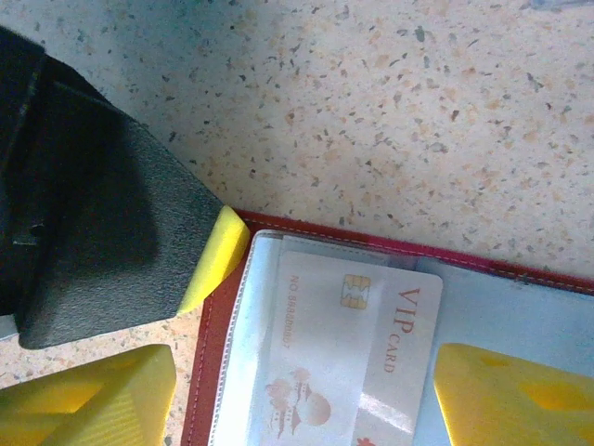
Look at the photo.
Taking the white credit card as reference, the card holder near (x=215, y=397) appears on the left side in the photo.
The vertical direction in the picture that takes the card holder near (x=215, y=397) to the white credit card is up.
